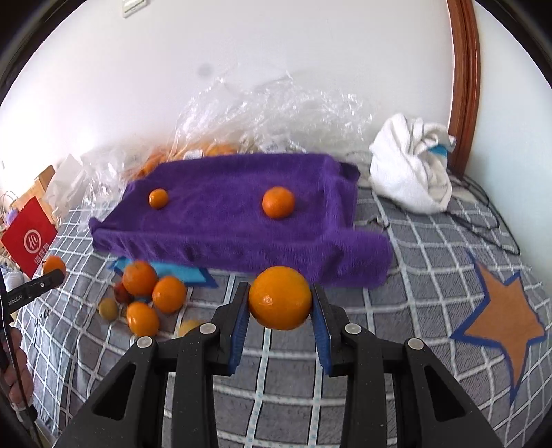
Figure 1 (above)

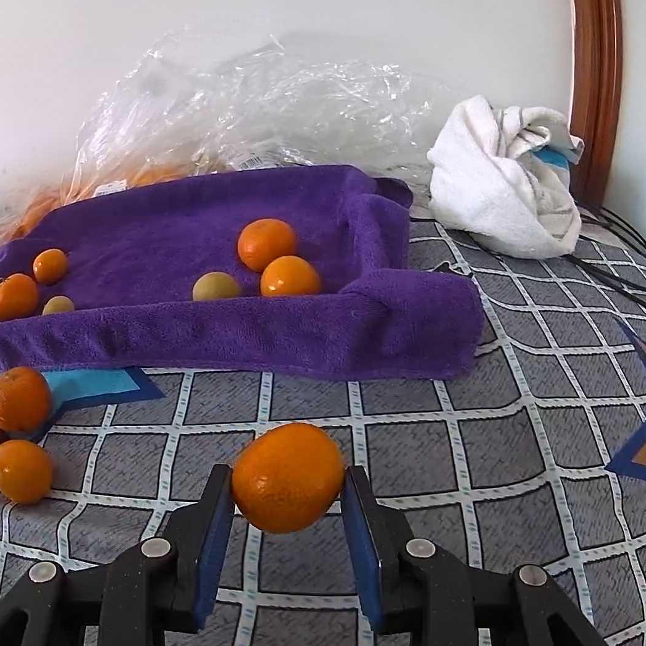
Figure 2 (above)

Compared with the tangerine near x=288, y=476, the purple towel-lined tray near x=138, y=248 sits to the left in the photo.
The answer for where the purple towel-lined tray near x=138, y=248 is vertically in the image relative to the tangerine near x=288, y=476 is up.
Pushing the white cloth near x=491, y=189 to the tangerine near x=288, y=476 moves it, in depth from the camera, closer
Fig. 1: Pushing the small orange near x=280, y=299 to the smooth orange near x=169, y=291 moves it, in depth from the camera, farther
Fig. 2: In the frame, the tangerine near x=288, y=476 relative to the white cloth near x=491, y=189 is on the left.
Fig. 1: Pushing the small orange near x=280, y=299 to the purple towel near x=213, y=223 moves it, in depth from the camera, farther
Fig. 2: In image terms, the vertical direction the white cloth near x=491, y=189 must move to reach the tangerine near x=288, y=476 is down.
